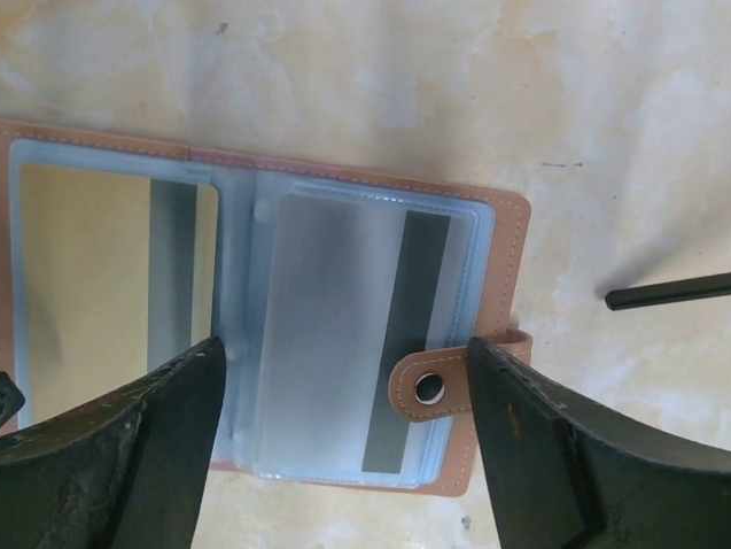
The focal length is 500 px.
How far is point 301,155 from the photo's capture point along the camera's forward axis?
145 millimetres

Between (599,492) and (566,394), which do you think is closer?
(599,492)

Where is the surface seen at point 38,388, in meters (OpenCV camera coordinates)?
(-0.106, 0.037, 0.158)

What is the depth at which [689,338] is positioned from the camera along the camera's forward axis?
0.542 ft

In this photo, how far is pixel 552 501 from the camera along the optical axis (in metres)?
0.086

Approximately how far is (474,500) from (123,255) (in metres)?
0.145

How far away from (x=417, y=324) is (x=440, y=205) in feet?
0.125

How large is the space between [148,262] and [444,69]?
10.4 centimetres

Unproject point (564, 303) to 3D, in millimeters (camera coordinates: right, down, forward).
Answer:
(64, 9, 160)

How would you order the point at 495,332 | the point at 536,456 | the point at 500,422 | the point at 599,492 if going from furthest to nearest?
the point at 495,332
the point at 500,422
the point at 536,456
the point at 599,492

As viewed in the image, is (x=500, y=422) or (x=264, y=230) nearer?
(x=500, y=422)

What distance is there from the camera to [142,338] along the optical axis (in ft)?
0.512

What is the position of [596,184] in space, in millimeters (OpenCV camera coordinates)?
(70, -27, 151)

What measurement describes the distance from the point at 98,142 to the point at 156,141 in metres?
0.017

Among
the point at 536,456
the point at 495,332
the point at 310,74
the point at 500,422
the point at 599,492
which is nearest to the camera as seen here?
the point at 599,492

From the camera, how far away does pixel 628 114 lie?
0.146 m

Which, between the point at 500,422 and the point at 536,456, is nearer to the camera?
the point at 536,456

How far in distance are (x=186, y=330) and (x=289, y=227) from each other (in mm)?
47

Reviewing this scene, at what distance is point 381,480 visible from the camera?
0.173m

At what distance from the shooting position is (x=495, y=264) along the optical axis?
15.6 cm

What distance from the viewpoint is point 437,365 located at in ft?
0.514

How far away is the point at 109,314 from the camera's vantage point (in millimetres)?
154

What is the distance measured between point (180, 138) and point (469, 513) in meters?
0.160
